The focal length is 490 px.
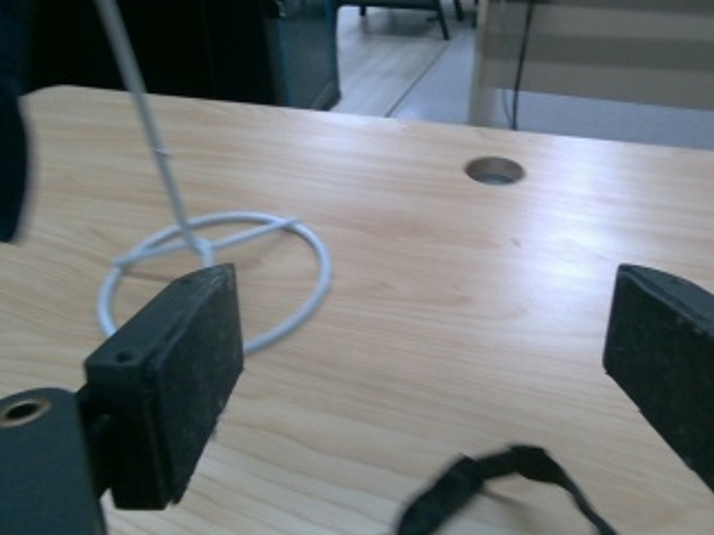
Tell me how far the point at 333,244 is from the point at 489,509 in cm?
19.2

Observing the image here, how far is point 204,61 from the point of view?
4.362 ft

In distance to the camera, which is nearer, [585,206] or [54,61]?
[585,206]

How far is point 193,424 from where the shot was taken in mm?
76

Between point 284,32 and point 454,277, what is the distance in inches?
56.78

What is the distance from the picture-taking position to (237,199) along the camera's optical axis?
379 mm

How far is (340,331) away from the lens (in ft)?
0.877

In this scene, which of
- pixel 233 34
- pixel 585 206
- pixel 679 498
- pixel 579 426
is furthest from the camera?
pixel 233 34

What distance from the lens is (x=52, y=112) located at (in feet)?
1.776

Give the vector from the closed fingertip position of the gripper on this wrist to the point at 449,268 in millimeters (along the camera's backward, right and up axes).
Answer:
(-191, 43, 6)

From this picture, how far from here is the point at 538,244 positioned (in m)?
0.317

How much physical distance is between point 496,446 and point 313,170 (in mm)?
274

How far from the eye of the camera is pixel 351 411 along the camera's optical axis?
22.7cm

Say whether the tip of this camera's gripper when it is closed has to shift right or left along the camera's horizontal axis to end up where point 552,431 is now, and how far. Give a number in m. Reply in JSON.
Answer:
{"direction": "right", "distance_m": 0.072}

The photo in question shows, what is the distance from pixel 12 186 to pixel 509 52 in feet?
4.660

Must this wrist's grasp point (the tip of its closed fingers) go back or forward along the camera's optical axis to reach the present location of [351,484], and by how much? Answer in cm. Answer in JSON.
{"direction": "forward", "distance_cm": 8.9}

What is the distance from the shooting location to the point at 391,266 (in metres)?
0.308

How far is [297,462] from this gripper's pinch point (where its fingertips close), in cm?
13.1

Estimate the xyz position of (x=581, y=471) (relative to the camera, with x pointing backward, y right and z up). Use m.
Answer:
(-0.197, 0.094, -0.086)

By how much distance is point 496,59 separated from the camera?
136.3 centimetres

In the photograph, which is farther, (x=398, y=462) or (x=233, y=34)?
(x=233, y=34)

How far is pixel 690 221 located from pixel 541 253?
118mm

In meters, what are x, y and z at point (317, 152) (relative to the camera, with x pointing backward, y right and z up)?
(-0.436, -0.034, 0.103)

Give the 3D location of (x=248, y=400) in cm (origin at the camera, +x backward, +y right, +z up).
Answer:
(-23.6, -5.1, -6.4)

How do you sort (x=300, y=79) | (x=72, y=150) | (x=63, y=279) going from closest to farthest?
(x=63, y=279)
(x=72, y=150)
(x=300, y=79)

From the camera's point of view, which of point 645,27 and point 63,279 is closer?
point 63,279
